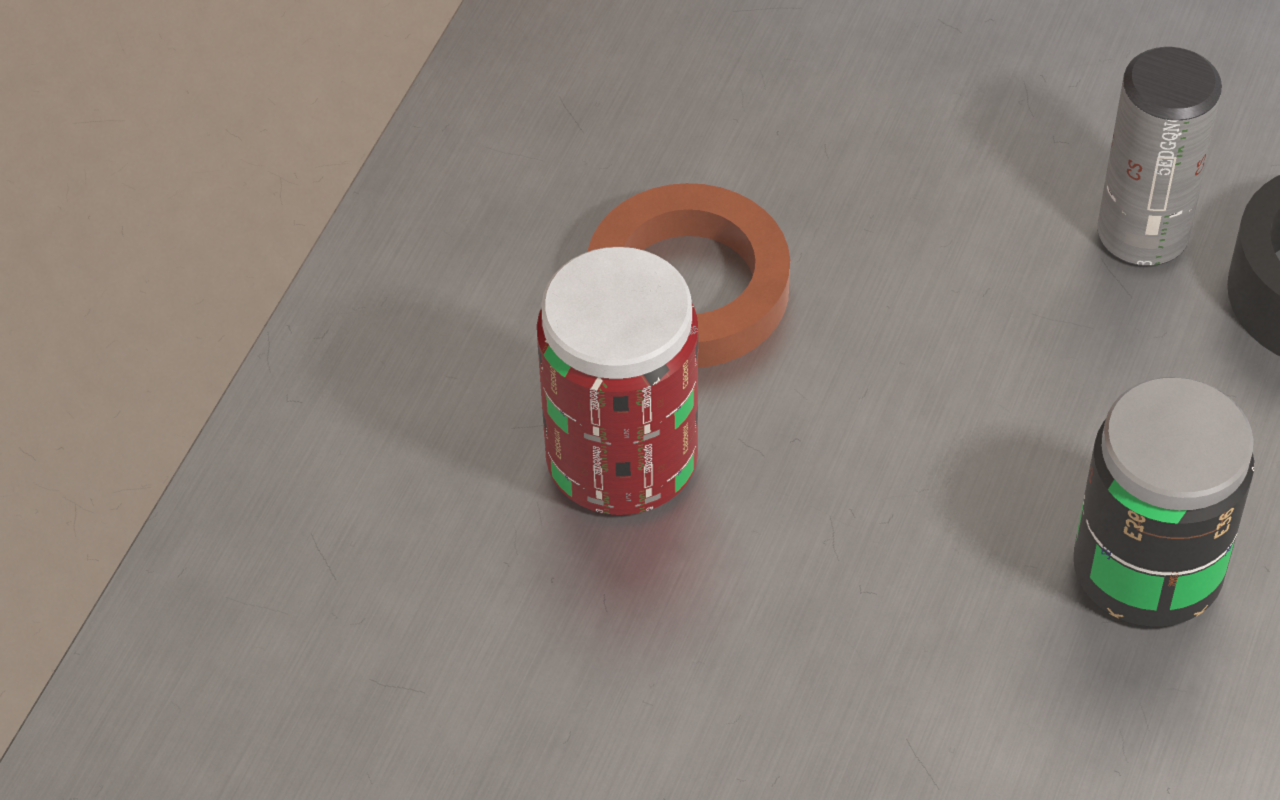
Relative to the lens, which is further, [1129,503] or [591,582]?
[591,582]

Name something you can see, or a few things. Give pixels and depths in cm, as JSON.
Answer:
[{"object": "jar", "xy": [619, 380], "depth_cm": 147.1}, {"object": "can", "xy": [1158, 155], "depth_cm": 158.3}]

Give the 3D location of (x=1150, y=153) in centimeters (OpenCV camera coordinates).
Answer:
(27.9, -13.5, 158.4)

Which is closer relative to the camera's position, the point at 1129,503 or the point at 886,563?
the point at 1129,503

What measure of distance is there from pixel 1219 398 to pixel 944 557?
18.0 centimetres

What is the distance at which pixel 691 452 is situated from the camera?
155.8cm

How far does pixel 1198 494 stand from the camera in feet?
4.68

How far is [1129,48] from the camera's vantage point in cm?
176.5

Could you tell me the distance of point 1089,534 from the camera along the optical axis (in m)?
1.50

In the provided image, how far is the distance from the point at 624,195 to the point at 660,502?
0.22 m

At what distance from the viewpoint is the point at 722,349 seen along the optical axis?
161.8cm

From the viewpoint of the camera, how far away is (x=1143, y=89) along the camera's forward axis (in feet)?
5.14

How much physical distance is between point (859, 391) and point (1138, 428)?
0.694 feet

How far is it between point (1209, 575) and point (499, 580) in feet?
1.22

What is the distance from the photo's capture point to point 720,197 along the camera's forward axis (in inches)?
65.71

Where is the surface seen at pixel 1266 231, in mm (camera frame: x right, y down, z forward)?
(349, -94, 1617)

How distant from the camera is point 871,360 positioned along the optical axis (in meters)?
1.63

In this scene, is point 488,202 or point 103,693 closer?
point 103,693
